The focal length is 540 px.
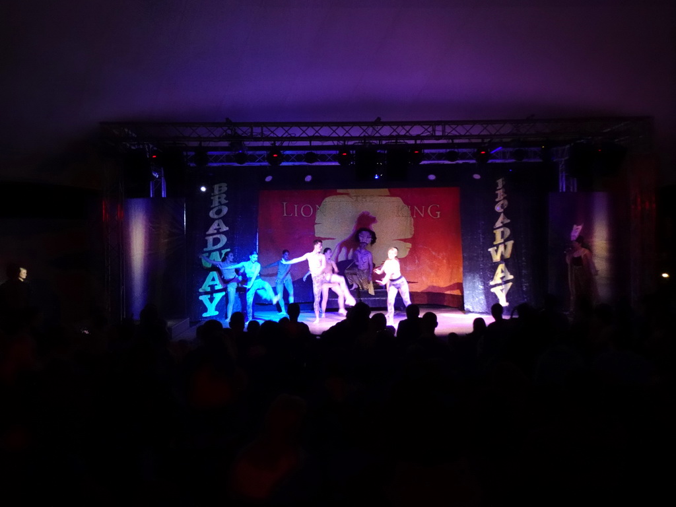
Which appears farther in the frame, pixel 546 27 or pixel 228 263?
pixel 228 263

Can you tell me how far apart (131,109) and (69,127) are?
106 cm

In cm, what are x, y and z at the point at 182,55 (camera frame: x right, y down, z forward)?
(-215, -274, 747)

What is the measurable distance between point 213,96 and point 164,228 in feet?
9.01

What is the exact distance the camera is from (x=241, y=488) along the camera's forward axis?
2.10 m

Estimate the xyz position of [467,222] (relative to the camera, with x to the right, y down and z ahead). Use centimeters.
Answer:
(273, -65, 1134)

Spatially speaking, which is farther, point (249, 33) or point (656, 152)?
point (656, 152)

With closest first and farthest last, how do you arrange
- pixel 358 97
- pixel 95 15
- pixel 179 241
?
pixel 95 15 < pixel 358 97 < pixel 179 241

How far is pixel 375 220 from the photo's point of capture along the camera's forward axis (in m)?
11.7

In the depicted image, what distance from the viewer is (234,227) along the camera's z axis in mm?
11086

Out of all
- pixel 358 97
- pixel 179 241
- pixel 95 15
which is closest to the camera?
pixel 95 15

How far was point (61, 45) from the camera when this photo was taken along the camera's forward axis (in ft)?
23.3

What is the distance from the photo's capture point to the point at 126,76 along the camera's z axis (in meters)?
7.71

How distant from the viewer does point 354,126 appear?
30.5 feet

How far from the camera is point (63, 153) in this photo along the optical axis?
8.83 m

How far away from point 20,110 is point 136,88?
166cm

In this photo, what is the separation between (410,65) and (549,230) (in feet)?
13.7

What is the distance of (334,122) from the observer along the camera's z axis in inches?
352

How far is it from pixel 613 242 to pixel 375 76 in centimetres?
521

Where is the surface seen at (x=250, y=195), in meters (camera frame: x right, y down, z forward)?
(-1.81, -1.21, 11.14)

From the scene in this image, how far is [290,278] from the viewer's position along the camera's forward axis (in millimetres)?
11117

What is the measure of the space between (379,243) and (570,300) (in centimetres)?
396

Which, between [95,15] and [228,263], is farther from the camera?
[228,263]
